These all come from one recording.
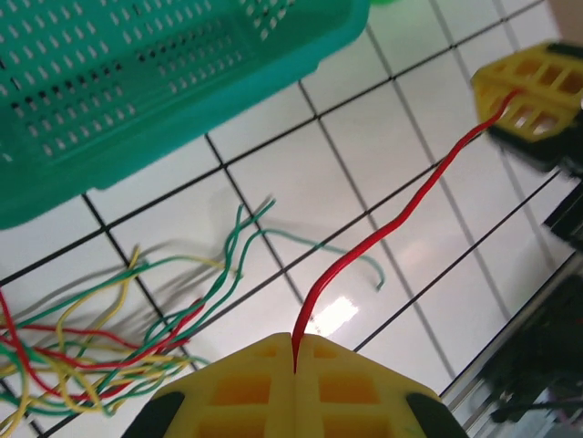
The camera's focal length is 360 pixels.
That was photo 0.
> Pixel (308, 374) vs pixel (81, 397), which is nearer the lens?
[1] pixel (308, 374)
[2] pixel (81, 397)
[1] pixel (308, 374)
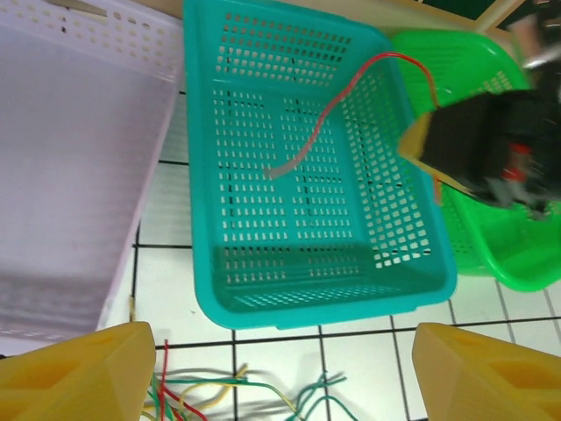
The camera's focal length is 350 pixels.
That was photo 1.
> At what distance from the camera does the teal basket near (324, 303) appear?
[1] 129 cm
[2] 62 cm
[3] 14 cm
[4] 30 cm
[4] 30 cm
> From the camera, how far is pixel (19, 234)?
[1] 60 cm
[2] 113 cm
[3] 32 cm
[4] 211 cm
[3] 32 cm
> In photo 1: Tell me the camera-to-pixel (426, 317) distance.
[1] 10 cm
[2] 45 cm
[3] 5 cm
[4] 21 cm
[2] 45 cm
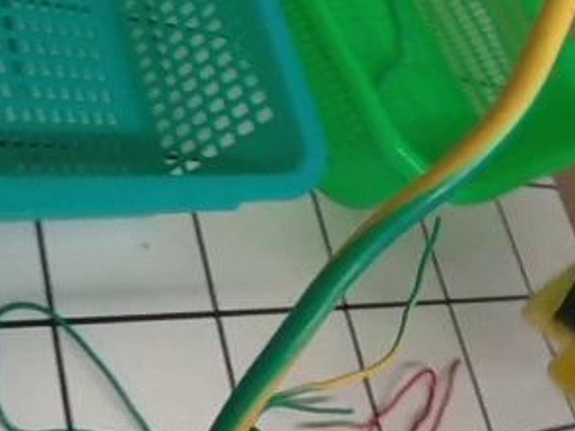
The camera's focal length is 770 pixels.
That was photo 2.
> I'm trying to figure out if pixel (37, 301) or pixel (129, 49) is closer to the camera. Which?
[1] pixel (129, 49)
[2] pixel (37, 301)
[2] pixel (37, 301)
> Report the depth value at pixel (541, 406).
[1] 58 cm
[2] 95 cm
[1] 58 cm
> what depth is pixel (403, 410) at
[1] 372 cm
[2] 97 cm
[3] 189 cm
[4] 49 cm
[4] 49 cm
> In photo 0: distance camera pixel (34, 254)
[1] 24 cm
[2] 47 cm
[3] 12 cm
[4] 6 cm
[1] 24 cm
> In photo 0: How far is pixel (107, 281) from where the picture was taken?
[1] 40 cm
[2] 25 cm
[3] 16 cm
[2] 25 cm
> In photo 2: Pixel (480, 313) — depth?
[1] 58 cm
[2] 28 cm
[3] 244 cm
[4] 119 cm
[1] 58 cm
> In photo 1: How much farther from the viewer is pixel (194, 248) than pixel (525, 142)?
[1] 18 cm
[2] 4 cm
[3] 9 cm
[3] 9 cm
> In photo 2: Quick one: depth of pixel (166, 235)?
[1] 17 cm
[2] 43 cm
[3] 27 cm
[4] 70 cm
[2] 43 cm
